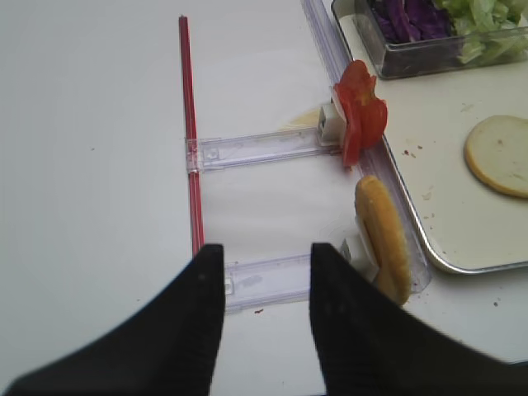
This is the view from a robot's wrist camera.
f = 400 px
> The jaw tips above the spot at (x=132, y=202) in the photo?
No.
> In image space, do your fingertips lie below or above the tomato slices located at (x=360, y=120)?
Below.
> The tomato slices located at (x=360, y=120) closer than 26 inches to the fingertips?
Yes.
